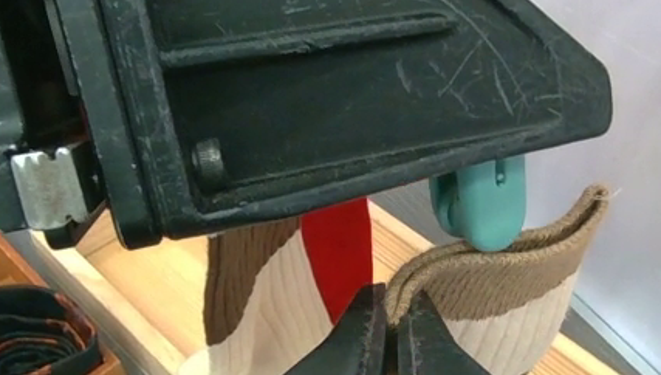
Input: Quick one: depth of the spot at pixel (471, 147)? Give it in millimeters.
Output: approximately 112 mm
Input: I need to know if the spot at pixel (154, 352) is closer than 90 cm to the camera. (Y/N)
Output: Y
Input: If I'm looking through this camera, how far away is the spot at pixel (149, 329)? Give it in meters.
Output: approximately 0.515 m
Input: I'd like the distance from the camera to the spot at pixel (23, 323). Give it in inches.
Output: approximately 20.0 in
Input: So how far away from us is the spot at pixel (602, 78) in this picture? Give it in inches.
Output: approximately 4.6 in
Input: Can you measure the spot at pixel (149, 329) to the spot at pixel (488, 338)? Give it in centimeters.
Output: approximately 41.2 cm
